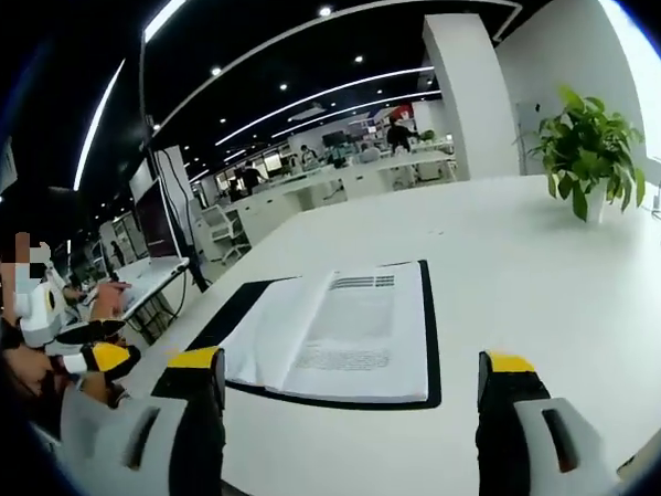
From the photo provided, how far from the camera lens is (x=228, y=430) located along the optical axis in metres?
0.217

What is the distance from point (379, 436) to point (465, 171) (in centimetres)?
295.6

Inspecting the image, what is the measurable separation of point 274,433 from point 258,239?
2.916 meters

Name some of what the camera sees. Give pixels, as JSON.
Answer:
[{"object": "green potted plant", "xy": [587, 149]}]

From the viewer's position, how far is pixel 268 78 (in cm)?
327.8

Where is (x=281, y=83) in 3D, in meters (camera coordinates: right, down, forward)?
(-0.993, -3.164, 3.614)

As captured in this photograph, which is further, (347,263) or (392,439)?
(347,263)

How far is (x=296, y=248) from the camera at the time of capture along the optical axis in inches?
30.43

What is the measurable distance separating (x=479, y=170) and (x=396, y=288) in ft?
8.702

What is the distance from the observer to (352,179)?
8.040 feet

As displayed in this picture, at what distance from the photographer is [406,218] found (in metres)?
0.721

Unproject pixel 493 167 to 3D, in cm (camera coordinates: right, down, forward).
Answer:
(192.1, -98.3, 215.7)

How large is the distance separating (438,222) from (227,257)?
3.306 meters

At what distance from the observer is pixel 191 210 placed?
3.288m

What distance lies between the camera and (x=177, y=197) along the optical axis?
369.0 cm

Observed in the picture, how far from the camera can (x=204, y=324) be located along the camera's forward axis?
0.491 m

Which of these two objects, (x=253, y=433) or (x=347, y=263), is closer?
(x=253, y=433)

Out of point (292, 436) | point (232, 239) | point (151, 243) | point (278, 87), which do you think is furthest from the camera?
point (278, 87)
